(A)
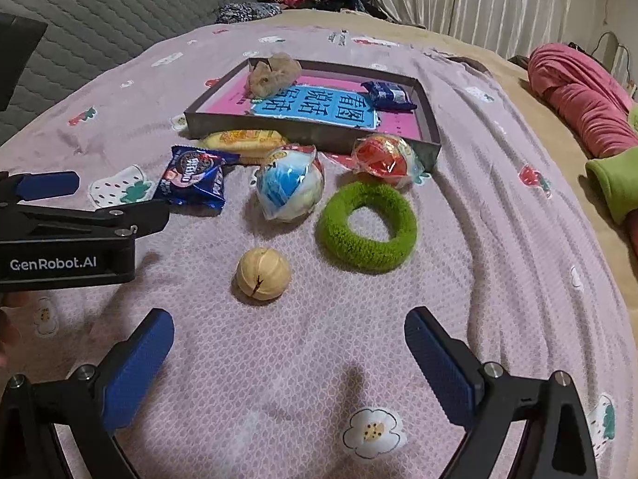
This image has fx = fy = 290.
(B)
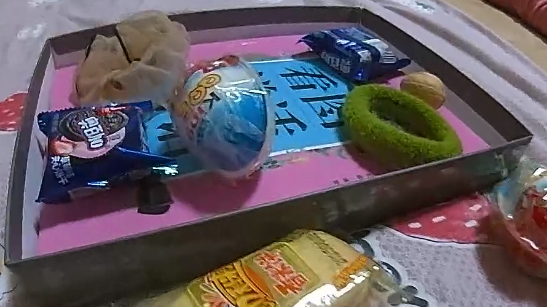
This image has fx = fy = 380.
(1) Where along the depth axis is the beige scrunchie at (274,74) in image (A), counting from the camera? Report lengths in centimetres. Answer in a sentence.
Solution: Along the camera's viewing axis, the beige scrunchie at (274,74) in image (A) is 38.4 centimeters out.
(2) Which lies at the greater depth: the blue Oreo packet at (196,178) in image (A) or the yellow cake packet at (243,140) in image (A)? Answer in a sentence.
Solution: Of the blue Oreo packet at (196,178) in image (A) and the yellow cake packet at (243,140) in image (A), the one with the larger depth is the yellow cake packet.
